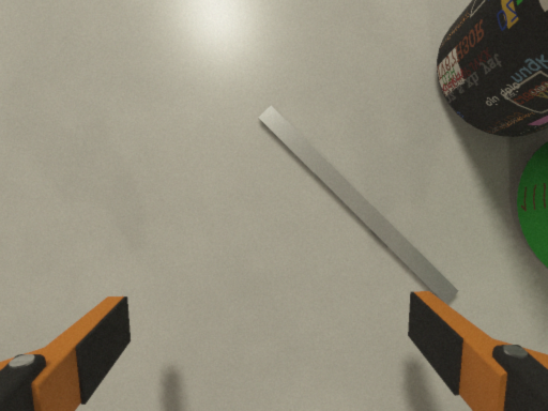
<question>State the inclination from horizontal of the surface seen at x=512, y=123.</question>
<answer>90°.</answer>
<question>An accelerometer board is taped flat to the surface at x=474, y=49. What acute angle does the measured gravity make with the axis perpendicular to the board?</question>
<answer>90°.</answer>
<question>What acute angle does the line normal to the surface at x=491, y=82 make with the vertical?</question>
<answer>90°.</answer>
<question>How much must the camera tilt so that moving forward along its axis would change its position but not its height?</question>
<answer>84°.</answer>
